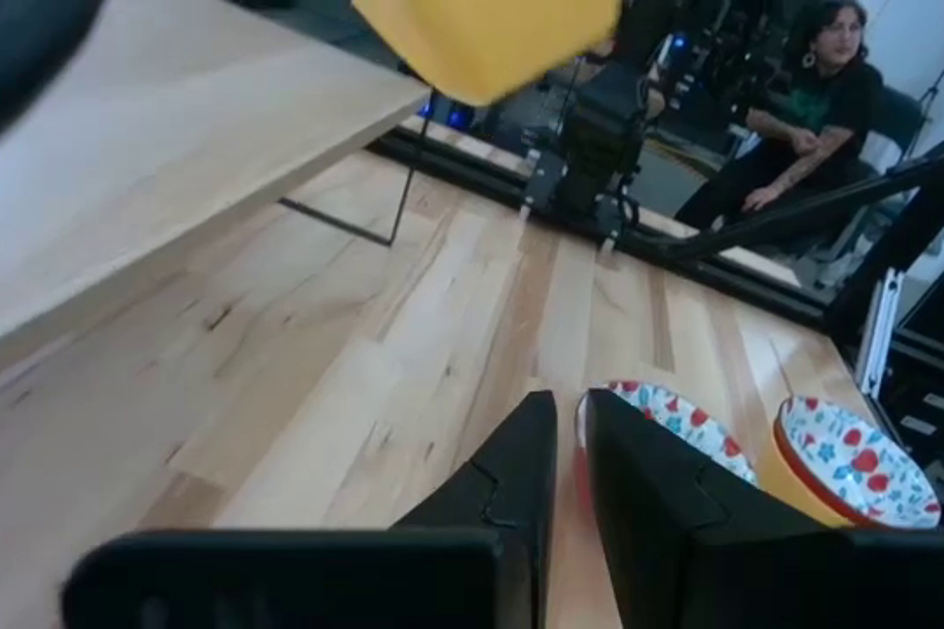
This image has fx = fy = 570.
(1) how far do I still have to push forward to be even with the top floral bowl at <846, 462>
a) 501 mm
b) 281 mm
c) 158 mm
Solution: b
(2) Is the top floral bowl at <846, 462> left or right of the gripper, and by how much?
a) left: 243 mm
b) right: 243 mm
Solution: b
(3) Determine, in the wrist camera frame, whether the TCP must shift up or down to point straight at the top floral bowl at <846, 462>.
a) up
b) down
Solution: b
